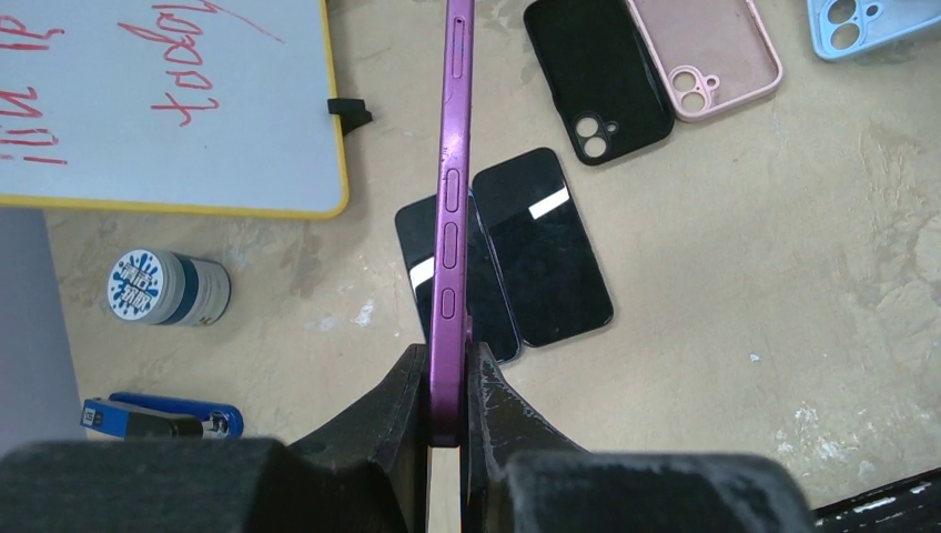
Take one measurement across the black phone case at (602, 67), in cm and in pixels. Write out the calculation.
Actual span ≈ 7.7 cm
Opposite edges: (552, 90), (646, 49)
Apparent span = √((646 − 552)² + (90 − 49)²) = 103 px
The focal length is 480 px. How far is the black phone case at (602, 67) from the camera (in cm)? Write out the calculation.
Distance from the camera = focal length × actual span ÷ apparent span = 480 × 7.7 ÷ 103 = 35.9 cm
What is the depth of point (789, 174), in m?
0.328
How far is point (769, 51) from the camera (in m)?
0.339
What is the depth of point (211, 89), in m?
0.349
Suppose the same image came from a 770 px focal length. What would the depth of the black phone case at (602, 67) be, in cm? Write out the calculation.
Distance from the camera = focal length × actual span ÷ apparent span = 770 × 7.7 ÷ 103 = 57.6 cm
